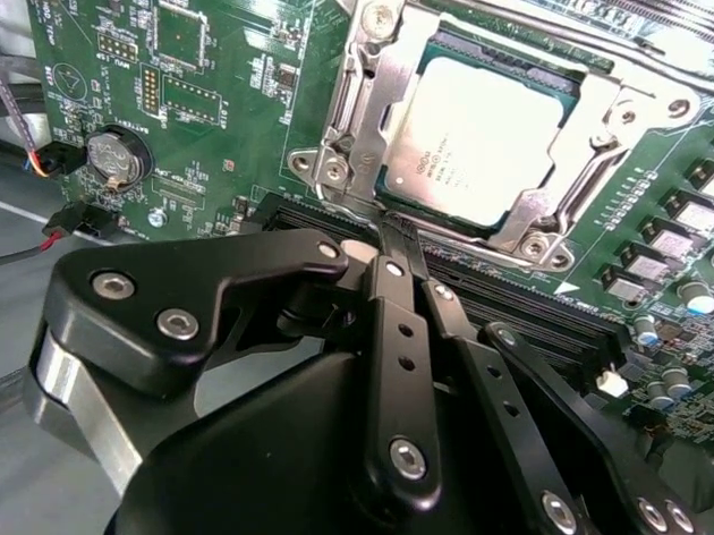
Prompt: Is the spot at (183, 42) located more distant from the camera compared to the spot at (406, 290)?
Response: yes

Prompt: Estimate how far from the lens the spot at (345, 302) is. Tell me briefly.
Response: 11.3 cm or so.

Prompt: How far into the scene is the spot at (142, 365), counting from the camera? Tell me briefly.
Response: 6.7 cm, roughly.

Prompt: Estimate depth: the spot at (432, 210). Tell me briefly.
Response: About 14.7 cm.

